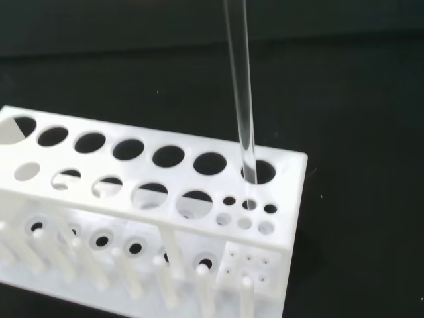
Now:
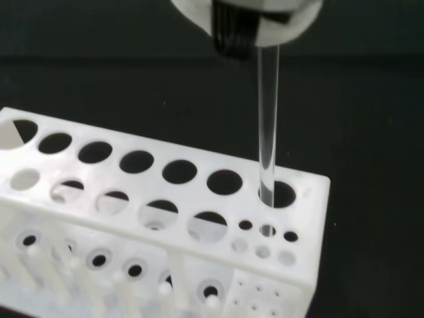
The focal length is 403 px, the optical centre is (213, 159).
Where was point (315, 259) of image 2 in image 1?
[291, 227]
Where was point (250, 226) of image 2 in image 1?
[233, 201]
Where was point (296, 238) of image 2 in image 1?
[275, 210]
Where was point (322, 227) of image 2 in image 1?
[298, 199]
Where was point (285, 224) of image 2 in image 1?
[265, 198]
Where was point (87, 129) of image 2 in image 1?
[82, 122]
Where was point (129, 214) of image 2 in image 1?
[122, 197]
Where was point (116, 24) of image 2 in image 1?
[106, 16]
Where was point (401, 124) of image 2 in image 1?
[383, 99]
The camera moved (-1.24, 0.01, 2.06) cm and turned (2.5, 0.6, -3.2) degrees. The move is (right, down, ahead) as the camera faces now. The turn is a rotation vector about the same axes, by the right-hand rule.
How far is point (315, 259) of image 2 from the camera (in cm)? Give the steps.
In image 1: (291, 227)
Lens distortion: small
With the camera's turn undone = (291, 227) rotated by (-2.5, -0.6, 3.2) degrees = (283, 249)
Parallax in x = 283 - 315 = -32 px
Pixels from centre = 283 - 213 = 70 px
Depth = (focal length * move right - pixels from centre * move ahead) / parallax = (403 * (-1.24) - 70 * 2.06) / (-32) = (-499.72 - 144.2) / (-32) = -643.92 / (-32) = 20.1 cm
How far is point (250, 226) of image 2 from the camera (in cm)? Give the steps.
In image 1: (233, 201)
Lens distortion: small
With the camera's turn undone = (233, 201) rotated by (-2.5, -0.6, 3.2) degrees = (226, 220)
Parallax in x = 226 - 250 = -24 px
Pixels from centre = 226 - 213 = 13 px
Depth = (focal length * move right - pixels from centre * move ahead) / parallax = (403 * (-1.24) - 13 * 2.06) / (-24) = (-499.72 - 26.78) / (-24) = -526.5 / (-24) = 21.9 cm
